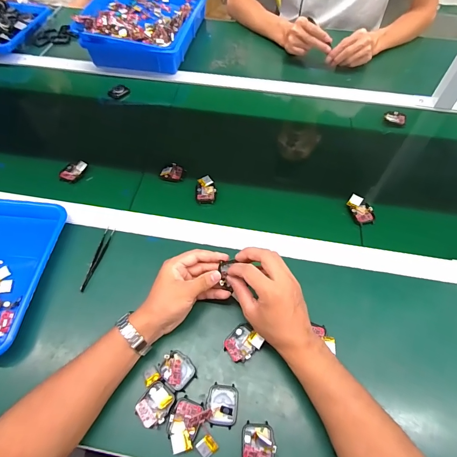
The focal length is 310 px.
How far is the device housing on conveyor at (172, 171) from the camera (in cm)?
60.5
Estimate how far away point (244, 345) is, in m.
0.427
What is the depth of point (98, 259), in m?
0.502
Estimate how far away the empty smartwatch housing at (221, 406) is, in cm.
39.8
